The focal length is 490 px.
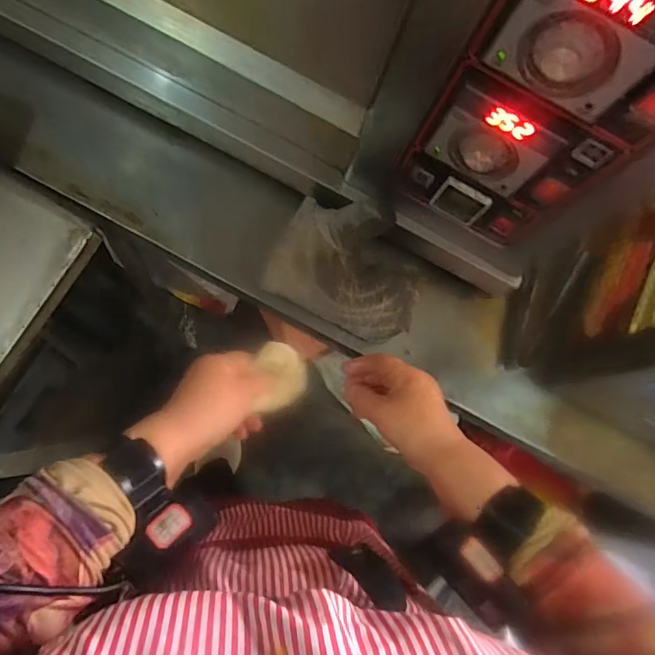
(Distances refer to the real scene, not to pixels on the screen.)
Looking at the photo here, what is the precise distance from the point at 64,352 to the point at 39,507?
68.1cm

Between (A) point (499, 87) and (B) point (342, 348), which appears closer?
(A) point (499, 87)

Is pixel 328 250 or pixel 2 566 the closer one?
pixel 2 566

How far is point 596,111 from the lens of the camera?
361mm

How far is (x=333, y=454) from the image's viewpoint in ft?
4.180

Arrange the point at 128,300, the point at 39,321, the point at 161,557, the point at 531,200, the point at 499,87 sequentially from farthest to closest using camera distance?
the point at 128,300
the point at 39,321
the point at 531,200
the point at 499,87
the point at 161,557

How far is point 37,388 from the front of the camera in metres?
1.065

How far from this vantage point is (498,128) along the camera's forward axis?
413 millimetres

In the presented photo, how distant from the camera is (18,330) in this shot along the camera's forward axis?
0.525 meters

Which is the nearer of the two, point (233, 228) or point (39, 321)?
point (39, 321)

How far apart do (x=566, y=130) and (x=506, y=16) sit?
9.8 cm

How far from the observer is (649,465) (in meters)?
0.651

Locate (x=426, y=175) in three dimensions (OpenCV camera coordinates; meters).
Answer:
(0.099, -0.156, 0.520)

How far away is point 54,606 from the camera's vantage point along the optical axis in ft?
0.897

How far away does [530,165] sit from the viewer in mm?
432

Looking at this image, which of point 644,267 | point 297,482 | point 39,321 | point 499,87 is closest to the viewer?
point 499,87

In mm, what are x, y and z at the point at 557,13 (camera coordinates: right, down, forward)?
(139, -191, 316)

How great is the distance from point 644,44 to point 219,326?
93.4cm

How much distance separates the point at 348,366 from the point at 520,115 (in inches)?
9.86

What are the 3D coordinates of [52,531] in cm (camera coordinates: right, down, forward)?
(-17.1, 12.7, 28.6)

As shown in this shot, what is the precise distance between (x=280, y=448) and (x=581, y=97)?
1.053 metres

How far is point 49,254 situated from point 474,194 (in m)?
0.471

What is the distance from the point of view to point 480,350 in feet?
2.210
